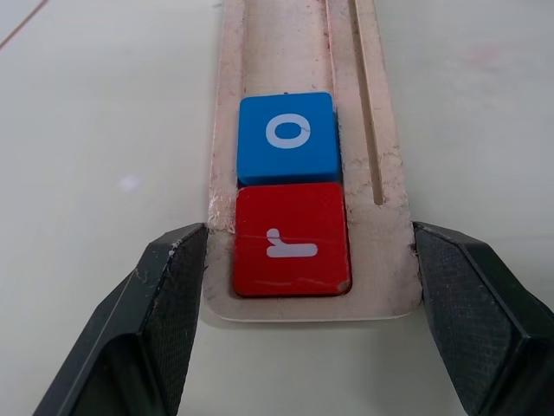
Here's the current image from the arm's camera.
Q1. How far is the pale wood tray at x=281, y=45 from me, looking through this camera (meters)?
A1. Maybe 0.130 meters.

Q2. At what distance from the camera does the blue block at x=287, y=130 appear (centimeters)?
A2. Somewhere near 10.5 centimeters.

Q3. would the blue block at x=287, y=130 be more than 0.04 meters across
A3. no

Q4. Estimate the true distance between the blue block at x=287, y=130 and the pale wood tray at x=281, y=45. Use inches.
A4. Somewhere around 1.8 inches.

